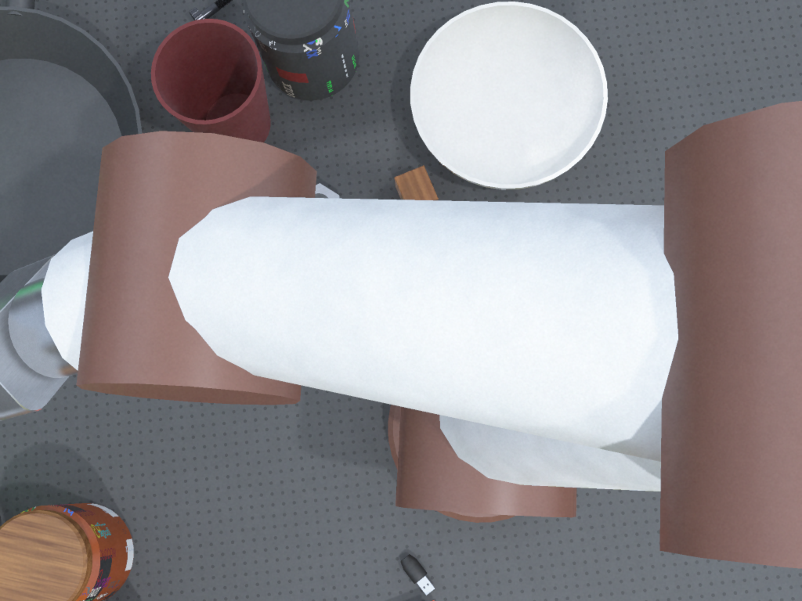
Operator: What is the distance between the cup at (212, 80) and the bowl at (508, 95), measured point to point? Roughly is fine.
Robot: ~24 cm.
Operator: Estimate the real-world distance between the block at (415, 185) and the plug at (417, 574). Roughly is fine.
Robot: ~30 cm.
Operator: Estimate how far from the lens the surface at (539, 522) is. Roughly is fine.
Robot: ~79 cm.
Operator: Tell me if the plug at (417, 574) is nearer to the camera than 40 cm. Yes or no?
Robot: No.
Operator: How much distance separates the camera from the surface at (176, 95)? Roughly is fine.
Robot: ~79 cm.
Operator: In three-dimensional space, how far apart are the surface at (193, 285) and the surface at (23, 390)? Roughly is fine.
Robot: ~16 cm.
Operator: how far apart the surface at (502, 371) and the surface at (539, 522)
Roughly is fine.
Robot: ~49 cm.
